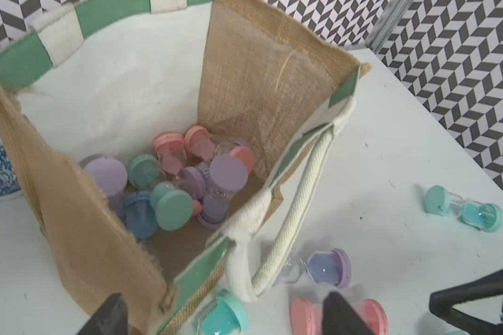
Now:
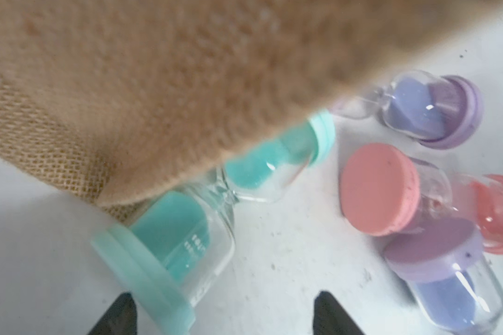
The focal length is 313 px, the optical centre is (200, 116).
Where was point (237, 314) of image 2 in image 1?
out of view
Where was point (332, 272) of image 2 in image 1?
out of view
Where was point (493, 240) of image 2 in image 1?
out of view
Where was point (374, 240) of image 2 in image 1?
out of view
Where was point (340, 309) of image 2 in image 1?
on the gripper
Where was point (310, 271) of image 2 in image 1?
out of view
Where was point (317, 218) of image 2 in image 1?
out of view
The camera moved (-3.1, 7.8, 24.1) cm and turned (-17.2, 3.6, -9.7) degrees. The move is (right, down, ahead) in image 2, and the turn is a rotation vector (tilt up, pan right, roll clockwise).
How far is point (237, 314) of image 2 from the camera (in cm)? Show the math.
Match in image 1: out of view, so can't triangulate
Depth by eye ≈ 14.1 cm
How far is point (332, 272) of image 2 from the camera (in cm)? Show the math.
Match in image 1: out of view, so can't triangulate
Depth by eye ≈ 16.3 cm
